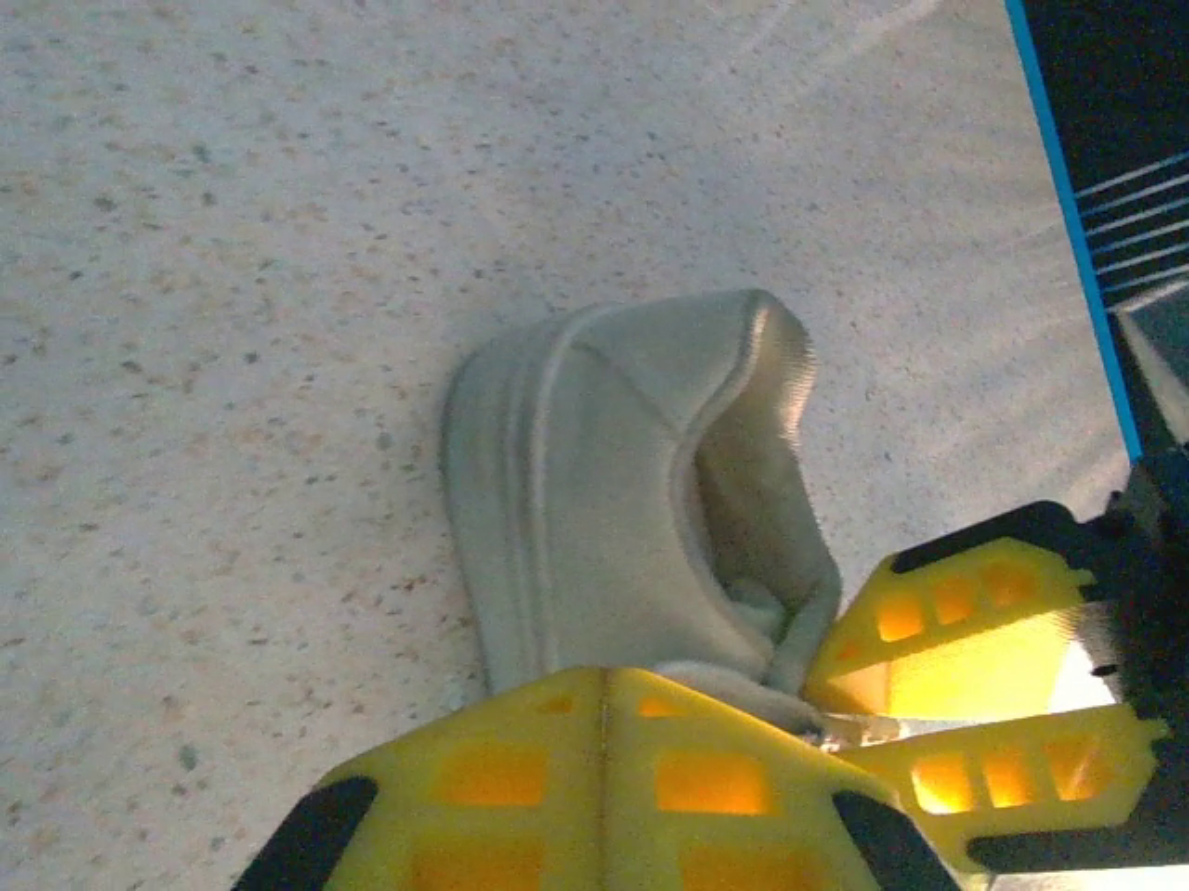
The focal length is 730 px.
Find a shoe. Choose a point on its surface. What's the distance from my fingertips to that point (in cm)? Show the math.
Where the fingertips would meet: pixel (604, 709), depth ≈ 9.3 cm
Shoe: pixel (634, 520), depth ≈ 16.0 cm
Forward = object depth − fingertip depth = 16.0 − 9.3 = 6.7 cm
Right of the fingertips ≈ 0.8 cm
Down from the fingertips ≈ -1.7 cm
Straight-line distance = √(forward² + right² + down²) = √(6.7² + 0.8² + (-1.7)²) = 7.0 cm
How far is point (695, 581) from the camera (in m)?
0.15
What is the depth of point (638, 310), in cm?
18.3
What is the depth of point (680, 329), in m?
0.17
